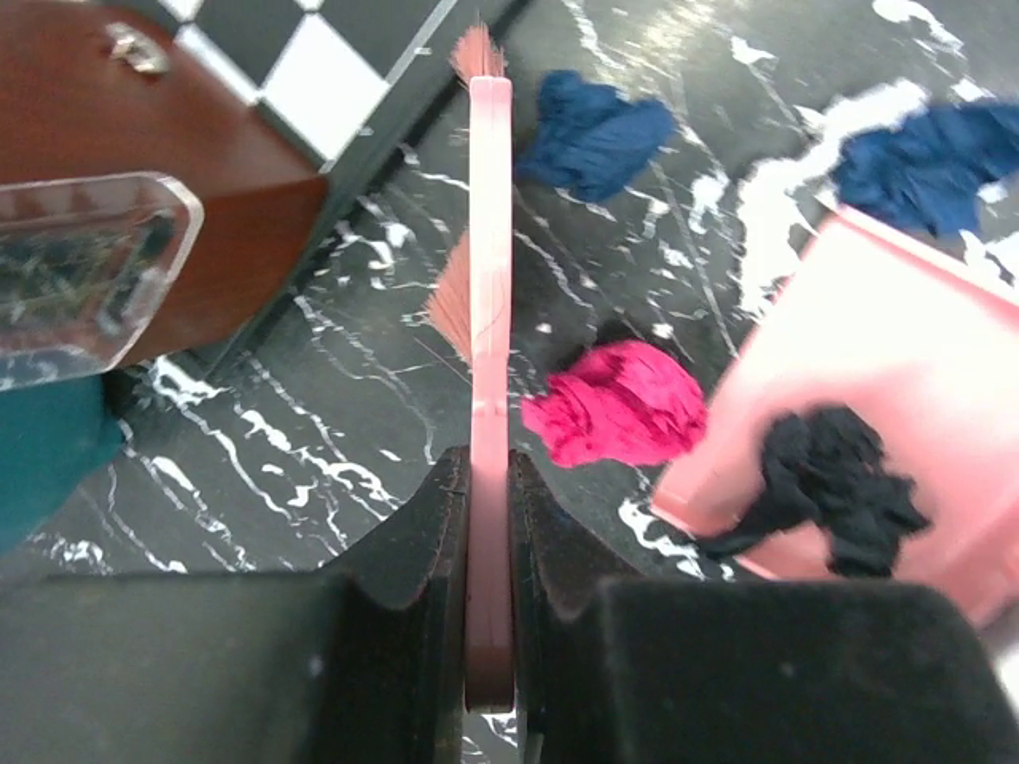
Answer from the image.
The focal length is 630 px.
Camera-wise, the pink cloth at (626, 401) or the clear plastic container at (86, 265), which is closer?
the clear plastic container

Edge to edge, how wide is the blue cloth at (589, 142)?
4.2 cm

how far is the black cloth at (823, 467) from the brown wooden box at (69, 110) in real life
28.2 cm

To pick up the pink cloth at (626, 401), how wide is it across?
4.6 cm

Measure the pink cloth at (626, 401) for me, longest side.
7.0 cm

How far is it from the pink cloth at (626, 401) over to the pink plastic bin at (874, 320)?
9.9 cm

